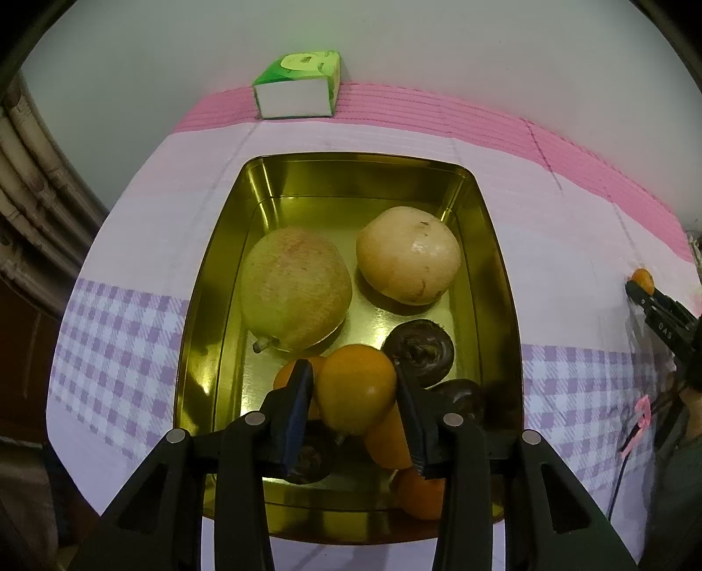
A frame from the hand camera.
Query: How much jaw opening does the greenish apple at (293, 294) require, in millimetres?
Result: 57 mm
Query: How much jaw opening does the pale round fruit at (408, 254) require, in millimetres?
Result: 63 mm
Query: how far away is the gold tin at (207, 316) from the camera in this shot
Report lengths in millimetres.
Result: 140 mm
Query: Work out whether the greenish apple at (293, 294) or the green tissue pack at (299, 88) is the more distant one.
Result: the green tissue pack
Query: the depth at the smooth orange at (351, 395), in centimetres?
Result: 9.3 cm
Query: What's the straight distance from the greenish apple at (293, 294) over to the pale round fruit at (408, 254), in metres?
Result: 0.066 m
